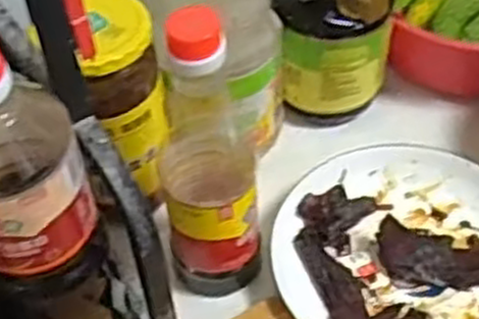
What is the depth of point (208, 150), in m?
0.493
